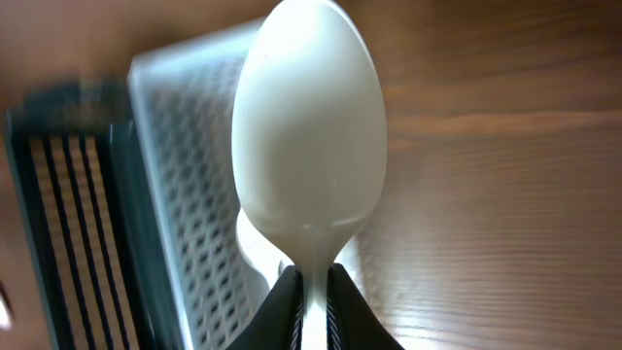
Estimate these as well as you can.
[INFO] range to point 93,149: 30.1 centimetres
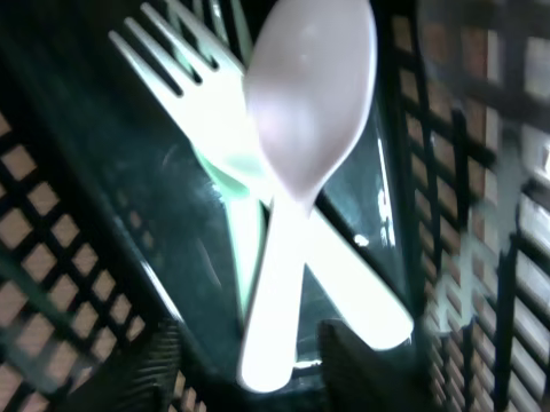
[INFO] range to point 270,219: 12.6 centimetres
